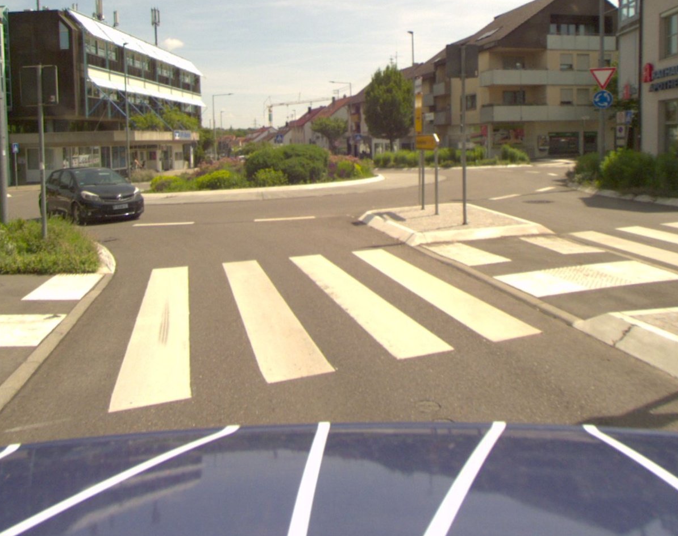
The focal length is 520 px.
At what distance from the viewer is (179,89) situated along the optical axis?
57.6 metres

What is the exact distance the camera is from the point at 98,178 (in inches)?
556

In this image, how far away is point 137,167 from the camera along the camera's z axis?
39.8 metres

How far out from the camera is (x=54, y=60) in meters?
37.4

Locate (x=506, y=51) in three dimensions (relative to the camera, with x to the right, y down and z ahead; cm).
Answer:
(1317, -1708, 3891)

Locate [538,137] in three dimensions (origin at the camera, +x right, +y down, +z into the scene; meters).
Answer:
(16.19, -10.69, 41.45)

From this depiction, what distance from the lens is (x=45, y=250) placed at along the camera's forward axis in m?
7.85

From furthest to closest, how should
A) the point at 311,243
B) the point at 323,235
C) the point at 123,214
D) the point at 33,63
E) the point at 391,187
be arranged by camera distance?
the point at 33,63 > the point at 391,187 > the point at 123,214 > the point at 323,235 > the point at 311,243

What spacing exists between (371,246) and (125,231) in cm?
652

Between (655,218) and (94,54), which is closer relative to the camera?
(655,218)

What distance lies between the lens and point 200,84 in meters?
65.9

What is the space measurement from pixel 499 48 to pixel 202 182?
90.9 feet

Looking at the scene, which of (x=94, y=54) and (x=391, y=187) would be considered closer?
(x=391, y=187)

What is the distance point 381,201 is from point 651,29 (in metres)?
13.4

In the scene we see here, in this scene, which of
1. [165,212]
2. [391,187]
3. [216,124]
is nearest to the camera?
[165,212]

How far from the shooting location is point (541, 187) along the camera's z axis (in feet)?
63.9

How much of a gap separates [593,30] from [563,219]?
3808 cm

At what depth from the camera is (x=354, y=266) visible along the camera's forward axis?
26.1ft

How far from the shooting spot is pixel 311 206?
52.7ft

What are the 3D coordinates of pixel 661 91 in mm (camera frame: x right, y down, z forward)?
(12172, -6660, 19022)

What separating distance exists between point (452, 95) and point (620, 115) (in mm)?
15429

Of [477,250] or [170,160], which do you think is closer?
[477,250]

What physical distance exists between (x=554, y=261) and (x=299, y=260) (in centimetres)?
380
